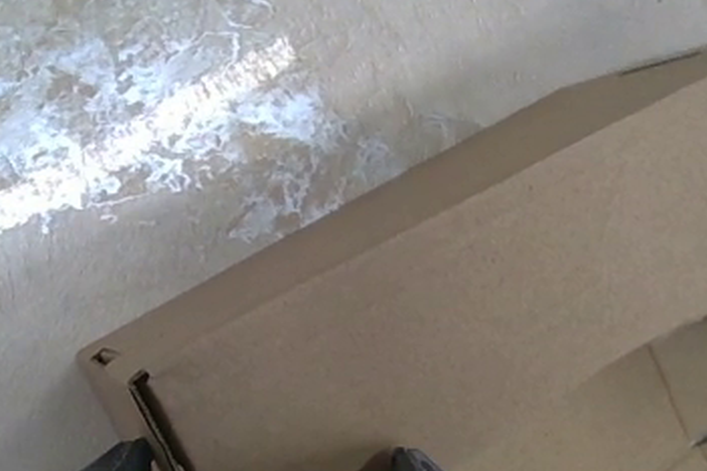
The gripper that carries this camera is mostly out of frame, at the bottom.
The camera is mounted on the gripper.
The horizontal offset in the image from the tool tip to the plain brown cardboard paper box @ x=643, y=198 is 0.08 meters right.
In the pointing direction, the distance still to close between the jaws and the plain brown cardboard paper box @ x=643, y=198 is 0.05 meters.
